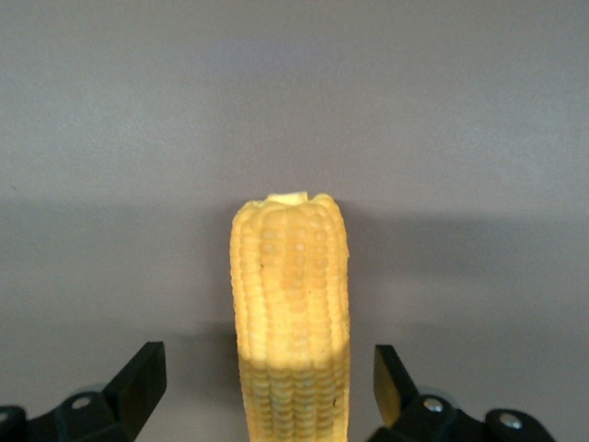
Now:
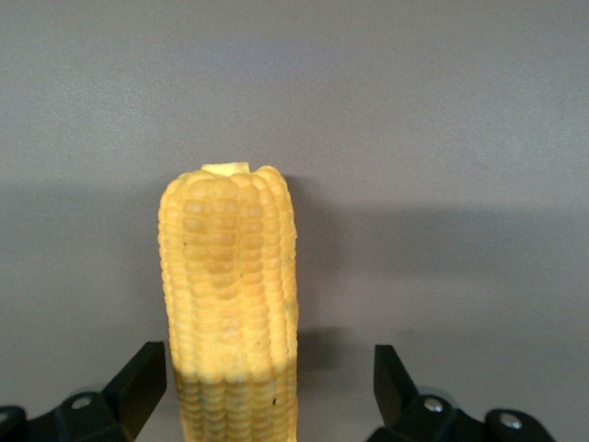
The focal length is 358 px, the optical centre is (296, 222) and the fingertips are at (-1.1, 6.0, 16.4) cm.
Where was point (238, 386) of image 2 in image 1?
[305, 389]
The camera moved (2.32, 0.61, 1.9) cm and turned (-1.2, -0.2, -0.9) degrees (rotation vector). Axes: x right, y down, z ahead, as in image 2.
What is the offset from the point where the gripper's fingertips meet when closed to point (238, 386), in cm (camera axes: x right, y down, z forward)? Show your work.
Match in image 1: (305, 389)
Lens distortion: small
With the camera's turn undone = (305, 389) rotated by (1.2, 0.2, 0.9) degrees = (304, 380)
Parallax in x = 304 - 238 = 66 px
Pixels from centre = 304 - 296 = 8 px
Depth = (focal length * move right - pixels from centre * move ahead) / parallax = (358 * 2.32 - 8 * 1.9) / 66 = (830.56 - 15.2) / 66 = 815.36 / 66 = 12.4 cm
Right of the camera = (x - centre x) * depth / focal length = (238 - 296) * 12.4 / 358 = -2.0 cm
Down from the camera = (y - centre y) * depth / focal length = (386 - 222) * 12.4 / 358 = 5.7 cm
Offset = (right, down, depth) - fingertips = (-2.0, 5.7, 12.4) - (-1.1, 6.0, 16.4) = (-0.9, -0.3, -4.0) cm
Between the fingers? maybe
